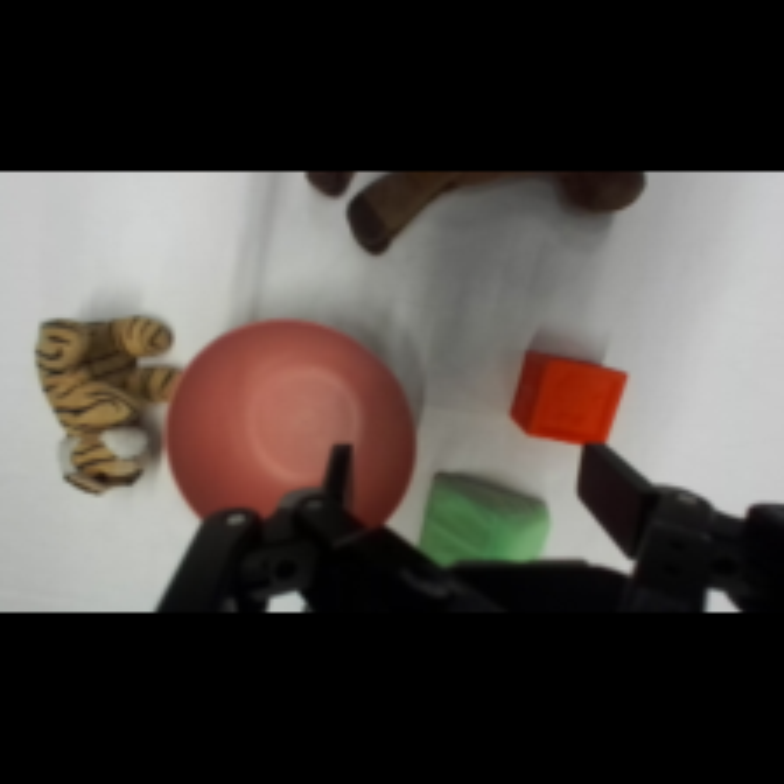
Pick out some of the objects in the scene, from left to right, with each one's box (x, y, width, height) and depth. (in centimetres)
- tiger plush toy: [35, 318, 147, 176], 30.4 cm
- red bowl: [168, 322, 248, 206], 34.7 cm
- brown stuffed animal: [308, 172, 340, 80], 27.4 cm
- green block: [420, 472, 130, 95], 32.9 cm
- orange cube: [511, 354, 115, 90], 29.7 cm

